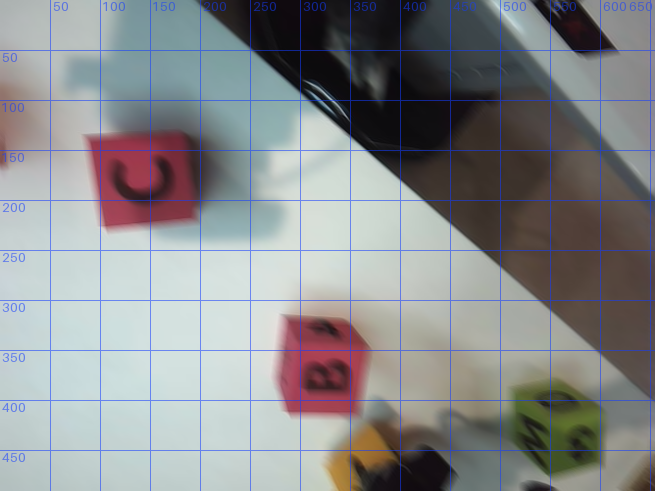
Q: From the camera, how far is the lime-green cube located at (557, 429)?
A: 36.4 cm.
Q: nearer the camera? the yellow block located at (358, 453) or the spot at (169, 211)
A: The spot at (169, 211).
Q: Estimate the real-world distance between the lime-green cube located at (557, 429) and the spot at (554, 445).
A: 1.4 cm.
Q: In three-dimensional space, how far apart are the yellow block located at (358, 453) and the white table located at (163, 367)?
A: 16.2 cm.
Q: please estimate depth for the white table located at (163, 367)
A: 33.5 cm.
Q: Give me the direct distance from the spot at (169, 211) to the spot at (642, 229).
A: 143.6 cm.
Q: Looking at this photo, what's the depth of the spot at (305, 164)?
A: 33.0 cm.
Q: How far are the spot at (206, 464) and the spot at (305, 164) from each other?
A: 24.0 cm.
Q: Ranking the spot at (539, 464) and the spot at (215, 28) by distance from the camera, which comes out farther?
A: The spot at (539, 464).
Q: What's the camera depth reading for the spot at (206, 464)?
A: 35.7 cm.
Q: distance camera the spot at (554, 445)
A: 36.7 cm.
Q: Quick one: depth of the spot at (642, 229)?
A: 131.1 cm.
